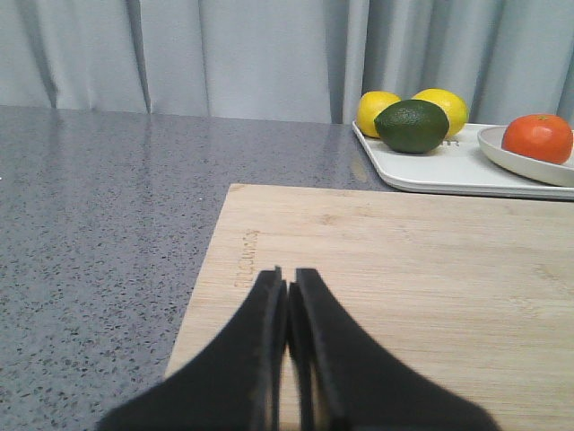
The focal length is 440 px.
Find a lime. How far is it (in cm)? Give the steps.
Location: (411, 126)
Endpoints: (383, 141), (442, 111)
Size in the image = √((442 - 383)² + (141 - 111)²) = 66 px
Actual size ≈ 7.6 cm
Distance = focal length × actual size / size in the image = 440 × 7.6 / 66 = 50.7 cm
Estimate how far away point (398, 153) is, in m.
0.549
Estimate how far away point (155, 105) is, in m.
0.673
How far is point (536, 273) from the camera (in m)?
0.280
